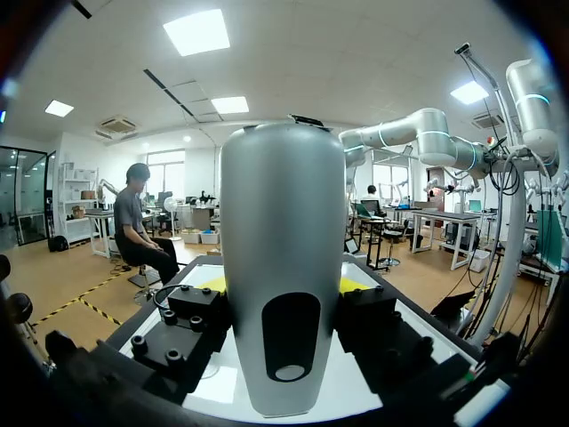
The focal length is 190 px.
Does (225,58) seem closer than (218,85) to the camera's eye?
Yes

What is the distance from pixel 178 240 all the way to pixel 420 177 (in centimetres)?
701.9

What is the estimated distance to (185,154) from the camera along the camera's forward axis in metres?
5.041

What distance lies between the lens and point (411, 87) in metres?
1.862

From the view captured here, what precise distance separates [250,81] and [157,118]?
2192 mm

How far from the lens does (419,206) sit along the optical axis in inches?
169.16

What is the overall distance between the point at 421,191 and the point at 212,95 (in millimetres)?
6109

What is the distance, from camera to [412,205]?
12.062 ft

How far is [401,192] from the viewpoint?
4072 millimetres

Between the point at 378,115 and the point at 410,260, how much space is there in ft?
9.102

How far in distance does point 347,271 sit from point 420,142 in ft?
1.624

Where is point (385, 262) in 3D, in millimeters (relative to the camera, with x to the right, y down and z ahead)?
(1529, 829, 2470)

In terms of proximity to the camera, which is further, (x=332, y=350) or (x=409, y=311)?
(x=409, y=311)

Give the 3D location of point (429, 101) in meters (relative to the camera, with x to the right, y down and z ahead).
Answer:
(2.446, -1.788, 2.057)

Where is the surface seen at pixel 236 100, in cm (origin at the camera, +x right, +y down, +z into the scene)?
(-79.8, -181.8, 272.1)

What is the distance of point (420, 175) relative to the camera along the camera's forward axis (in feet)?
15.678

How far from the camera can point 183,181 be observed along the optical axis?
5.070 m

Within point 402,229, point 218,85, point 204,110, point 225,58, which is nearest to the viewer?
point 225,58

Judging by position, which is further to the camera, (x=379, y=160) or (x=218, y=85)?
(x=379, y=160)

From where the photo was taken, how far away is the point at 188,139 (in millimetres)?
4234

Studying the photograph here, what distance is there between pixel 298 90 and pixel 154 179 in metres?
5.209

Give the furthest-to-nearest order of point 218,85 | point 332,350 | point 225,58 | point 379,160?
point 379,160 → point 218,85 → point 225,58 → point 332,350

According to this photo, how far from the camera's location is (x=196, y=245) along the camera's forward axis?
342.8 cm
